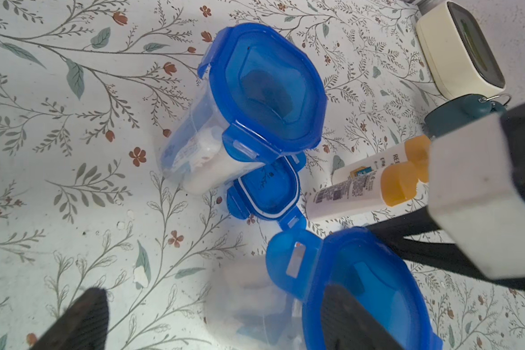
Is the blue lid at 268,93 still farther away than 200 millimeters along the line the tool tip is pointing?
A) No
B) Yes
A)
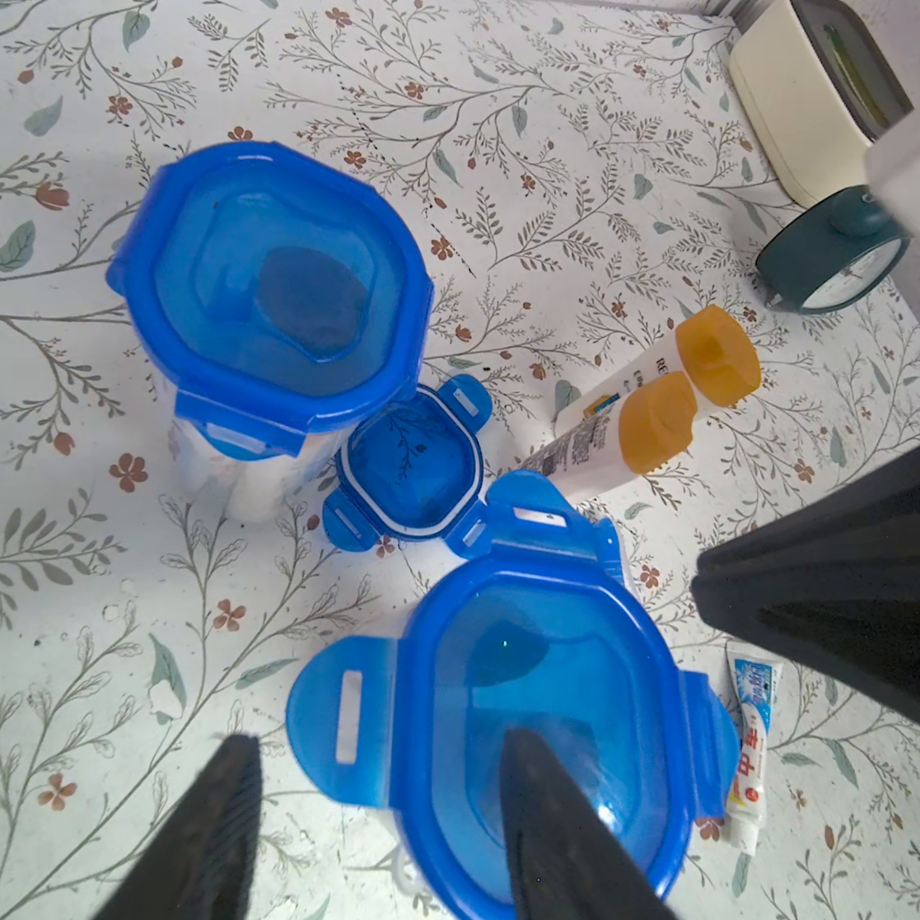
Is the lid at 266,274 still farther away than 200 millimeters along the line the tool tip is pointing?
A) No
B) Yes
A)
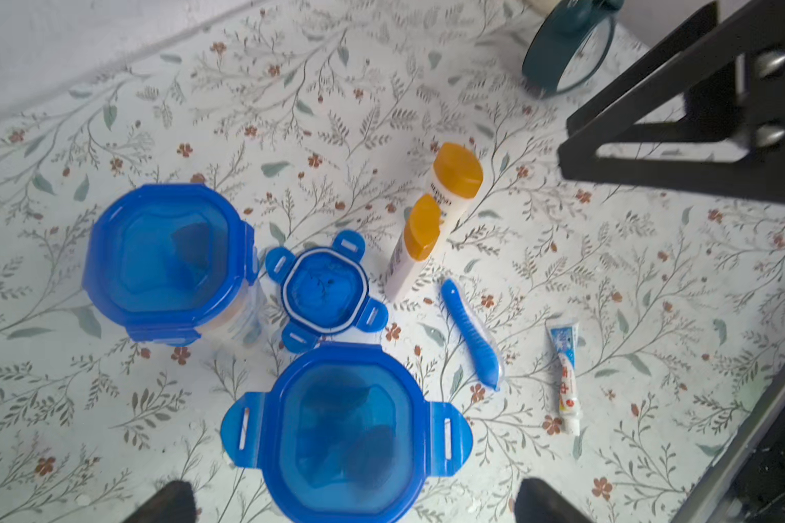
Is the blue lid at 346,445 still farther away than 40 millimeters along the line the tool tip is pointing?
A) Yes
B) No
A)
